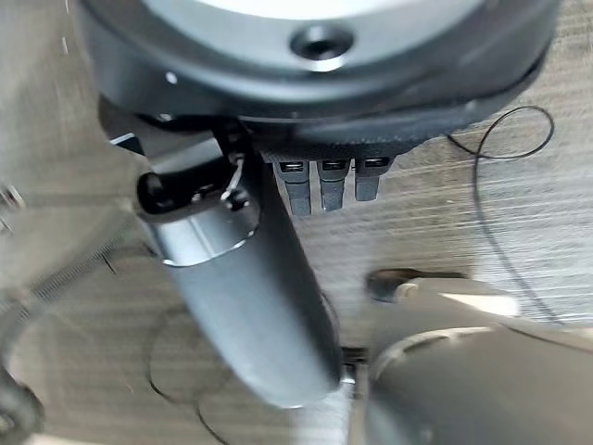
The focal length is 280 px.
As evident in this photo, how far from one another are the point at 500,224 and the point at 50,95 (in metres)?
1.166

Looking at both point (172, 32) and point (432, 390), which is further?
point (432, 390)

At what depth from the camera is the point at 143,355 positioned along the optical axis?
0.728 m

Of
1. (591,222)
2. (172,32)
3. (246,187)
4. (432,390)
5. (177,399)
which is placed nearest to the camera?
(172,32)

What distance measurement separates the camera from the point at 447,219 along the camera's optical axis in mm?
552

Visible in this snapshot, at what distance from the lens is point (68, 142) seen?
76.9cm

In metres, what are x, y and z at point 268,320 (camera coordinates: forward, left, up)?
(0.078, 0.008, -0.025)

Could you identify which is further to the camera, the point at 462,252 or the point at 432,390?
the point at 462,252

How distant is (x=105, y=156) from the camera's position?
2.420 ft

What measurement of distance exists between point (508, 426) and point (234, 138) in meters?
0.154

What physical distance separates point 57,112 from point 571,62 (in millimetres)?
1187

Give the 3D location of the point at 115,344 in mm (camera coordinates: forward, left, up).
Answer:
(749, 482, -300)

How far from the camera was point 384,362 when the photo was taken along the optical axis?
0.619ft

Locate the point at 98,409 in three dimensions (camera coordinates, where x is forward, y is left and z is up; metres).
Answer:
(0.774, 0.547, -0.492)

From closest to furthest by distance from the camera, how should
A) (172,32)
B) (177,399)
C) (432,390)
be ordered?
(172,32), (432,390), (177,399)

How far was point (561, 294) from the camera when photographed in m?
0.513

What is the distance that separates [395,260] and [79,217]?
82.4 centimetres

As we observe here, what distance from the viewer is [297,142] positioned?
0.071 m

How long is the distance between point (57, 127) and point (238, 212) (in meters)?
1.009

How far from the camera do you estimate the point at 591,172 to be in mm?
490

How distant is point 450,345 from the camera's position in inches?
6.85

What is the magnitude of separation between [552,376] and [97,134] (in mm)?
948

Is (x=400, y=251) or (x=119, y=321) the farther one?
(x=119, y=321)
